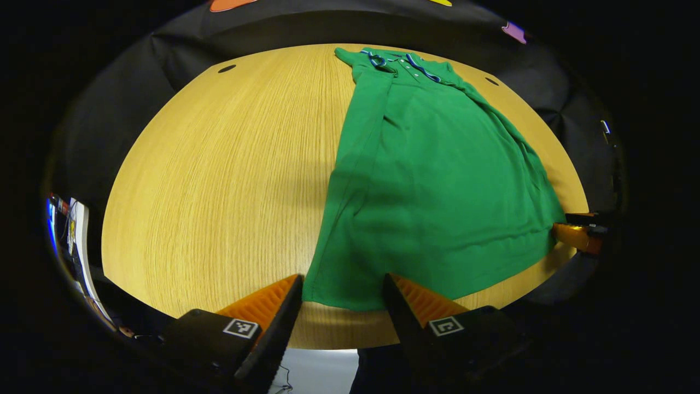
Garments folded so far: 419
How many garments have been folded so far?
A total of 419 garments have been folded so far.
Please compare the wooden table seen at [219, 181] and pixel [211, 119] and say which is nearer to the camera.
The wooden table seen at [219, 181].
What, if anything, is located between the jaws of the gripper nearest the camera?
The edge of a green garment
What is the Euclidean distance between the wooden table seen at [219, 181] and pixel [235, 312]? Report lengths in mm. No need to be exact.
167 millimeters.
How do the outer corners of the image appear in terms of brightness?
The outer corners of the image are almost entirely black.
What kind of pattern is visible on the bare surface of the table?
The bare surface of the table shows a streaked wood-grain pattern.
